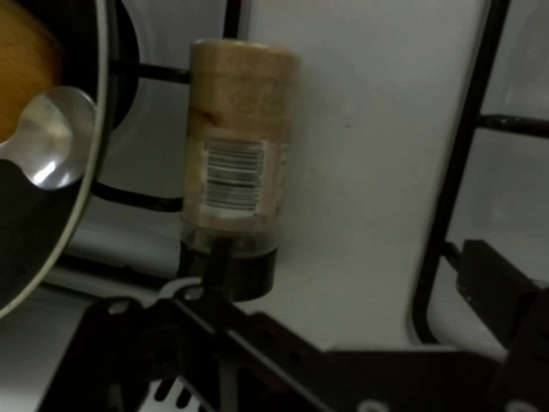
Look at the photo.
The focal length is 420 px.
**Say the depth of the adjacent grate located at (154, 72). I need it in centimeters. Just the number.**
18.4

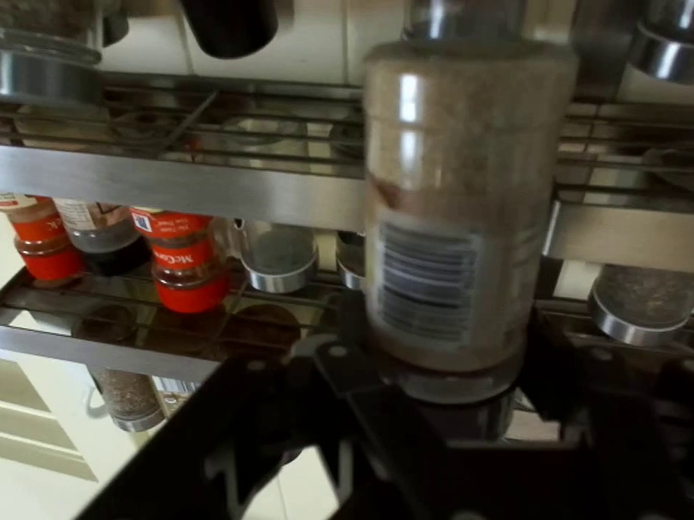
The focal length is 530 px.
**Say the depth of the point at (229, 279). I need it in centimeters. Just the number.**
32.3

